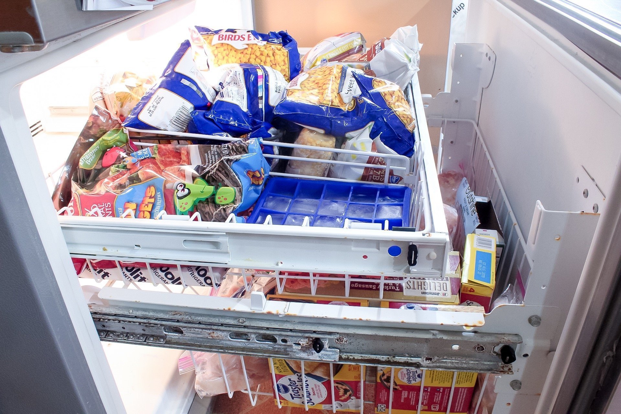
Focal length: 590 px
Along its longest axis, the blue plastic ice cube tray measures 22.8 cm.
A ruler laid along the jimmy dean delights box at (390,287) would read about 25.6 cm.
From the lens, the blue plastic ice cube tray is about 88.2 cm away.
